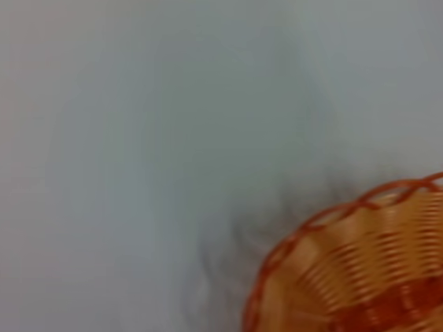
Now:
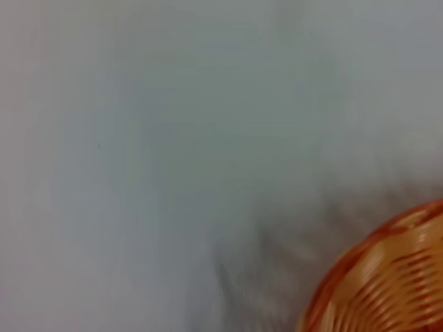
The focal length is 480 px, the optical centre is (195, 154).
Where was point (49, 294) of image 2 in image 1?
[95, 269]
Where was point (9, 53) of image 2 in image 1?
[73, 85]
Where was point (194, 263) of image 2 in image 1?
[206, 252]
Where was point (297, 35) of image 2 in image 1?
[293, 80]
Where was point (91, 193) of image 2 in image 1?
[130, 194]
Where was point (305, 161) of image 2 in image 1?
[295, 178]
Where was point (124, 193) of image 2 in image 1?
[155, 195]
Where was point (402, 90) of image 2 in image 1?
[374, 126]
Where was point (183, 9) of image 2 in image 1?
[206, 56]
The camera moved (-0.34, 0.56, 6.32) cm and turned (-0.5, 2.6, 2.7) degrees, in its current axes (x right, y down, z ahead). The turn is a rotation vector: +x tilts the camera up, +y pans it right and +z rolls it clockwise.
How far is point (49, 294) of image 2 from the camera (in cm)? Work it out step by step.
Same point in image 1: (95, 269)
Lens distortion: small
Without the rotation = (95, 269) rotated by (0.5, -2.6, -2.7) degrees = (78, 271)
Shift in x = 78 - 49 = 29 px
Pixels from centre = 78 - 195 = -117 px
Depth = (focal length * move right - pixels from centre * move ahead) / shift = (480 * (-0.34) - (-117) * 6.32) / 29 = (-163.2 - (-739.44)) / 29 = 576.24 / 29 = 19.9 cm
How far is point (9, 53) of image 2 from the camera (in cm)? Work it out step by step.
Same point in image 1: (73, 85)
Lens distortion: small
Without the rotation = (73, 85) rotated by (0.5, -2.6, -2.7) degrees = (46, 86)
Shift in x = 46 - 9 = 37 px
Pixels from centre = 46 - 195 = -149 px
Depth = (focal length * move right - pixels from centre * move ahead) / shift = (480 * (-0.34) - (-149) * 6.32) / 37 = (-163.2 - (-941.68)) / 37 = 778.48 / 37 = 21.0 cm
